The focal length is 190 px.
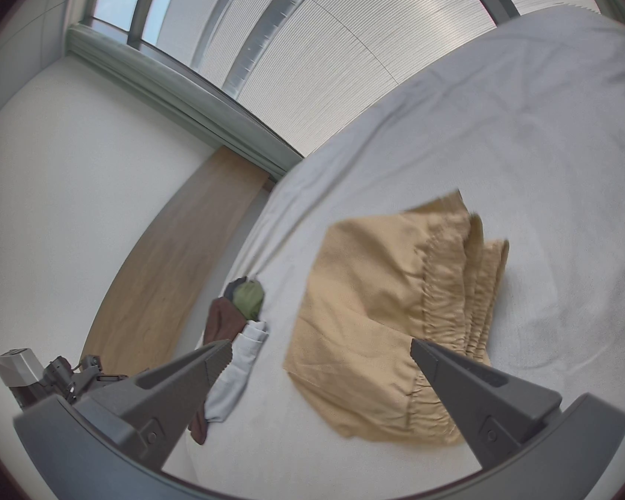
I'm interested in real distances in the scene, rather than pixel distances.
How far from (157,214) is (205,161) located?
45.1 centimetres

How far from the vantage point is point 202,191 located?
3.248 ft

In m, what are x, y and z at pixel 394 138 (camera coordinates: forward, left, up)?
(0.377, -0.185, 0.255)

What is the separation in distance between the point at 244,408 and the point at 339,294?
316 mm

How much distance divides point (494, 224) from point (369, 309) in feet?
0.49

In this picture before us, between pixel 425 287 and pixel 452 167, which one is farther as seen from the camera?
pixel 452 167

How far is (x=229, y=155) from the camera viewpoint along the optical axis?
114.6cm

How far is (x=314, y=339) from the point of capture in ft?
0.64

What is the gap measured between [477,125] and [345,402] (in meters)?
0.39

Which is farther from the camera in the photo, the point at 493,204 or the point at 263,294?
the point at 263,294

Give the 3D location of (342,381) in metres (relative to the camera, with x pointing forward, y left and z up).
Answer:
(0.144, -0.025, -0.111)

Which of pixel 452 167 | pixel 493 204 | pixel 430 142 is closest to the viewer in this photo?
pixel 493 204

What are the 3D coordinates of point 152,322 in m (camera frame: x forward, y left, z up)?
(0.681, 0.711, -0.325)

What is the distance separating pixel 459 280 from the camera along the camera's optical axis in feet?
0.34

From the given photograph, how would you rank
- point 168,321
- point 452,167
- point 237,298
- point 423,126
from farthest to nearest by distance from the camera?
point 168,321, point 237,298, point 423,126, point 452,167

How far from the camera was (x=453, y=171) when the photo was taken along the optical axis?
207mm

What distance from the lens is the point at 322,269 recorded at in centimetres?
27.4

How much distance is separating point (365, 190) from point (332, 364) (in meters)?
0.31

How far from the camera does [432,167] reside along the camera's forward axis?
0.795ft

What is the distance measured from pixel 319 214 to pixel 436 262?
369 millimetres

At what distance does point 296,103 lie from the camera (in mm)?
906

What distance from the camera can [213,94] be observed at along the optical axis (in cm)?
89.1

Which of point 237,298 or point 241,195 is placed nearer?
point 237,298
